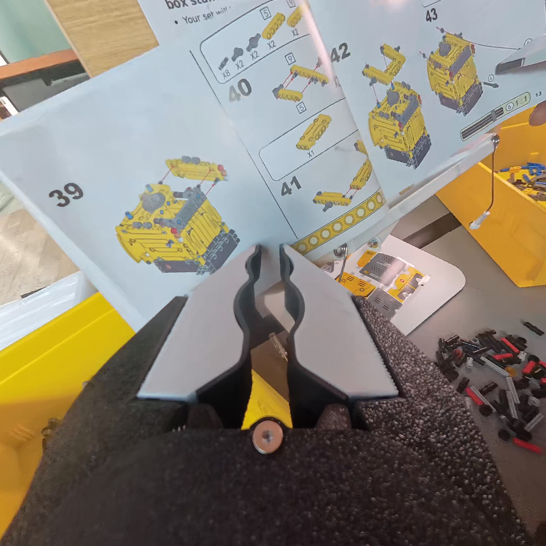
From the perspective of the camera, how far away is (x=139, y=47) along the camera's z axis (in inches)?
4.69

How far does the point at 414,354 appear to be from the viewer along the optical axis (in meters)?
0.07

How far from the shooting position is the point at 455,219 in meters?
0.40

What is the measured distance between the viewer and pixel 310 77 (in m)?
0.14

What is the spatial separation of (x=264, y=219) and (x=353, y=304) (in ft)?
0.26

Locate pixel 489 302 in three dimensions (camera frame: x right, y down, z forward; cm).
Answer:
(25.1, 3.4, 29.5)

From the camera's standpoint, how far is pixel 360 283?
33.7 centimetres

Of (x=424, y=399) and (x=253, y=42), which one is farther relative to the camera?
(x=253, y=42)

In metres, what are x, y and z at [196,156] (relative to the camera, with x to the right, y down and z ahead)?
(-0.039, -0.060, 0.132)

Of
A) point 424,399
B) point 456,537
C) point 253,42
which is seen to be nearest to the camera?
point 456,537

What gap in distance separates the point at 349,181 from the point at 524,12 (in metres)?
0.20

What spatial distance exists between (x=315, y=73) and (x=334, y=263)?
259 millimetres

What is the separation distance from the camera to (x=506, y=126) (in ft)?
1.36

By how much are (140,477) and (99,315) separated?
0.30 m

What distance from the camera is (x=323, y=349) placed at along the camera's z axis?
7.5 centimetres

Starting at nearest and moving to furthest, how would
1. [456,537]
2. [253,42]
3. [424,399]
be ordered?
[456,537]
[424,399]
[253,42]

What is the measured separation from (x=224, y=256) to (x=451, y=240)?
37.2cm

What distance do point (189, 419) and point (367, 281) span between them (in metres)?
0.31

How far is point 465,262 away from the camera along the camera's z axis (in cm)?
34.2

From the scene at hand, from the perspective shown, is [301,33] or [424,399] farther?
[301,33]

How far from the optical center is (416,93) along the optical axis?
0.18m

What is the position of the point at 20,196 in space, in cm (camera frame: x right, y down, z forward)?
(-11.1, -3.4, 11.4)

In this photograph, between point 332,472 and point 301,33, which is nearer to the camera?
point 332,472
